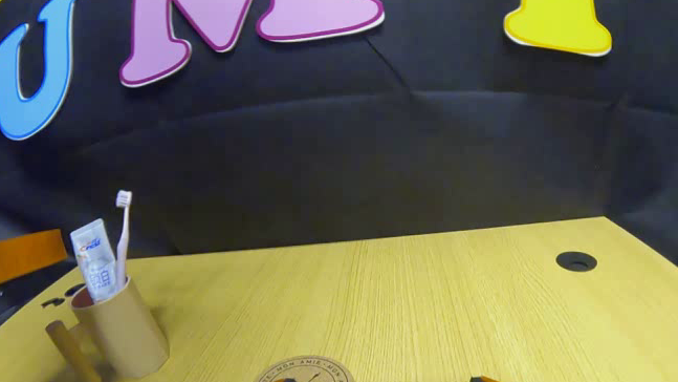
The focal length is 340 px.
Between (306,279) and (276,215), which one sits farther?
(276,215)

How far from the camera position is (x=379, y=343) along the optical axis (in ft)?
0.928

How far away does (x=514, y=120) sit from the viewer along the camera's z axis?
398 millimetres

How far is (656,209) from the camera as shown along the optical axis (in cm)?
38.4

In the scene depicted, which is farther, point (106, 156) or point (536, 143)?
point (106, 156)

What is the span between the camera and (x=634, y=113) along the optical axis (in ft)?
1.145

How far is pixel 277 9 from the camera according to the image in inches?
14.23

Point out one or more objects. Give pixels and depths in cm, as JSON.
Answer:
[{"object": "cup", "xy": [126, 329], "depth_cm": 26.0}, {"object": "toothpaste", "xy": [92, 259], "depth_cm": 29.0}]

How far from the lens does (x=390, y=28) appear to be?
1.200ft

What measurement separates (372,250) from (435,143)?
201 millimetres

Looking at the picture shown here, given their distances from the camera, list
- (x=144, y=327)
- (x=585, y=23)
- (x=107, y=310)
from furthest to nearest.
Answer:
1. (x=585, y=23)
2. (x=144, y=327)
3. (x=107, y=310)

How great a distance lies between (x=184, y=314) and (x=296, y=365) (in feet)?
0.679

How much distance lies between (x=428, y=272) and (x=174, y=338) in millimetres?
332

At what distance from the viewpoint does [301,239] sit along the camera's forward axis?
537 mm

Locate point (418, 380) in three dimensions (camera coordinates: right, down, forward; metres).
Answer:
(0.061, 0.169, 0.223)

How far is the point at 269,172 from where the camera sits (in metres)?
0.475

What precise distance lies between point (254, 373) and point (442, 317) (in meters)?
0.197

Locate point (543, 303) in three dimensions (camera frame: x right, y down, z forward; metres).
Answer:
(0.209, 0.126, 0.282)
